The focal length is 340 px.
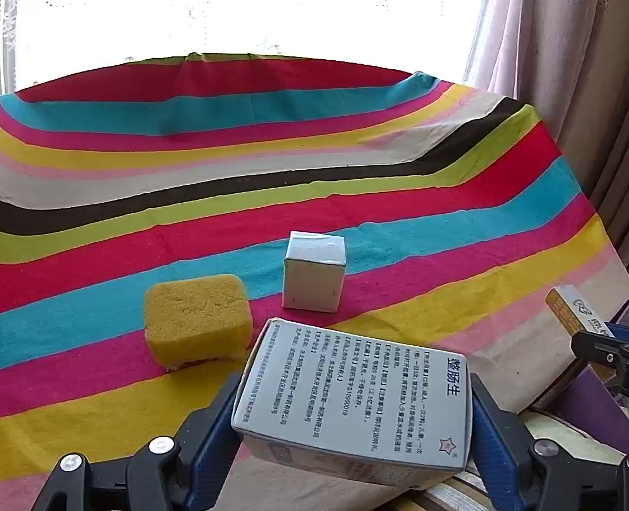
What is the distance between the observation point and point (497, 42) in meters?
0.53

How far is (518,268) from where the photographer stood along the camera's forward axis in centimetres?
32.2

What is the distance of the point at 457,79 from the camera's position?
0.73 metres

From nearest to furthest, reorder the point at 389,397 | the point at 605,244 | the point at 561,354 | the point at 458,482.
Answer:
1. the point at 389,397
2. the point at 458,482
3. the point at 561,354
4. the point at 605,244

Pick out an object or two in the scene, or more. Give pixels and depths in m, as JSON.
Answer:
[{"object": "small silver cube box", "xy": [314, 270], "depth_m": 0.223}, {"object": "white medicine box", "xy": [358, 395], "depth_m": 0.089}, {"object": "striped cloth", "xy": [246, 167], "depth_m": 0.447}, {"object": "yellow sponge", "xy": [196, 320], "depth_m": 0.189}]

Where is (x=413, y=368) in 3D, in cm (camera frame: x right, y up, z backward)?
(2.9, -3.4, -9.5)

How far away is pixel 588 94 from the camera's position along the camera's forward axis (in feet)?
1.86

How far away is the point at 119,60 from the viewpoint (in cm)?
45.3

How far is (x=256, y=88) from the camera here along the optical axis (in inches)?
21.53

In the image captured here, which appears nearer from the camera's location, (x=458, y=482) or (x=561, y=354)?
(x=458, y=482)

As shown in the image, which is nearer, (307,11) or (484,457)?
(484,457)

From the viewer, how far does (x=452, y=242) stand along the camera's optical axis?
34.6cm

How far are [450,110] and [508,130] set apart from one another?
129 millimetres

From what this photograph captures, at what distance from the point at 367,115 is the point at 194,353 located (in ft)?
1.87

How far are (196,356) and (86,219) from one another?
24.2cm

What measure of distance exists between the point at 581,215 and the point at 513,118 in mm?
196

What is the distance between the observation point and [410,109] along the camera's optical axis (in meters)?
0.62

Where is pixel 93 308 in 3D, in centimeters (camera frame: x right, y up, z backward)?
(-17.1, -3.6, -22.2)
